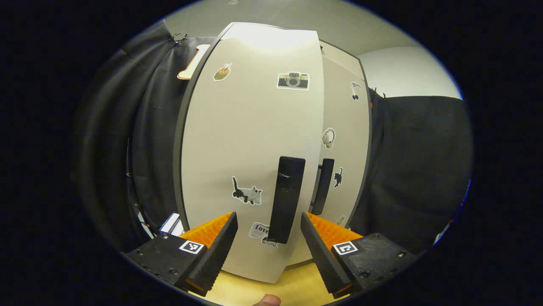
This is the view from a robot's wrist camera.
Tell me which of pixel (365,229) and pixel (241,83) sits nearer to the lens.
pixel (241,83)
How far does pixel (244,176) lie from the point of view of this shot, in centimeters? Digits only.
19.4
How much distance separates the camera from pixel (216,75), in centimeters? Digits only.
19.4
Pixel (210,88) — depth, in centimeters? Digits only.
19.7
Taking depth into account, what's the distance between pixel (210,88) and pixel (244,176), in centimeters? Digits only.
18.3
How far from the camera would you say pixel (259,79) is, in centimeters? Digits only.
18.3
